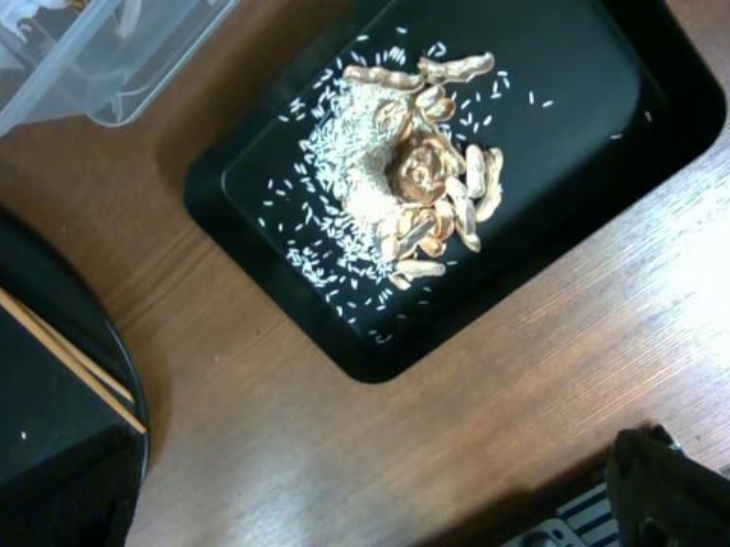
Getting the TCP in line with the shallow black tray at 604,60 takes 5.3 inches right and 2.6 inches up.
To line up with the chopstick at 22,312, the gripper must shift left.
The scene depth at the shallow black tray at 604,60 is 11.3 inches.
